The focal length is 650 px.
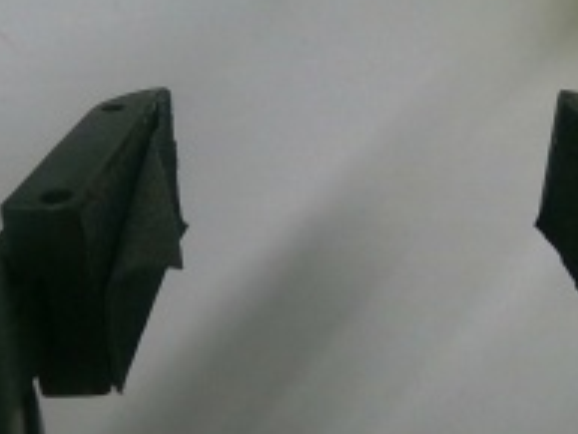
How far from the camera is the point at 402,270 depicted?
0.149m

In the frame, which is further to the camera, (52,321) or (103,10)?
(103,10)

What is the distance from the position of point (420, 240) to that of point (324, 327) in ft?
0.099

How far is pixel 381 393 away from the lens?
0.142m

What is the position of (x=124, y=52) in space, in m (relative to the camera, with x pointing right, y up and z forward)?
(-0.039, 0.039, 0.155)

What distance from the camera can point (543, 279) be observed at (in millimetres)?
151

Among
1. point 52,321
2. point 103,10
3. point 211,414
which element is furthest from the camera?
point 103,10

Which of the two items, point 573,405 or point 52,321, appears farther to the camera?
point 573,405

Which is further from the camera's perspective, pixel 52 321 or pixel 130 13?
pixel 130 13

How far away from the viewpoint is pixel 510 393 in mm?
144

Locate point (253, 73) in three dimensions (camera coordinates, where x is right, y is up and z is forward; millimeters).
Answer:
(-9, 35, 157)

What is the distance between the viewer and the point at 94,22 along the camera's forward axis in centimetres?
15.6

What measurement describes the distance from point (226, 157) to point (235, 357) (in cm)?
4.5

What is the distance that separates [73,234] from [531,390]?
11.1 centimetres

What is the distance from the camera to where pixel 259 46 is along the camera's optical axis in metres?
0.159

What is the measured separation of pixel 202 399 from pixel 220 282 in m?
0.024

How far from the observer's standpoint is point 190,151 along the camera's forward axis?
0.495ft

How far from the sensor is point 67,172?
0.083 m

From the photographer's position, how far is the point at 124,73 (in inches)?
6.06

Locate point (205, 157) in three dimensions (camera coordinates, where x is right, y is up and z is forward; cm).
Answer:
(-1.9, 1.4, 15.1)

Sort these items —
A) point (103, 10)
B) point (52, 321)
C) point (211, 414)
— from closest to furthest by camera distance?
point (52, 321), point (211, 414), point (103, 10)

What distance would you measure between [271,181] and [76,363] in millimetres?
76
